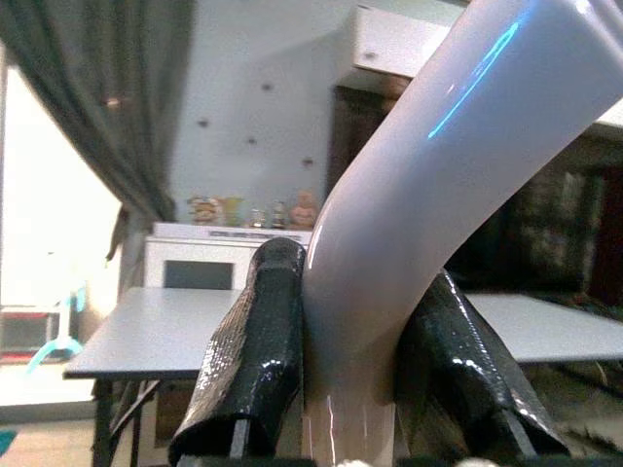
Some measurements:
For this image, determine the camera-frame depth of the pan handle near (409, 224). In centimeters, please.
6.0cm
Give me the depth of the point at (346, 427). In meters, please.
0.076m
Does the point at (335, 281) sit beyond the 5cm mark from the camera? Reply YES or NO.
YES
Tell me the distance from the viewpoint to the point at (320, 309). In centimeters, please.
6.7cm
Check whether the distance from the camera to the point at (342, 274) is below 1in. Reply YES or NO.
NO
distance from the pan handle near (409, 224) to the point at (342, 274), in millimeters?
13mm
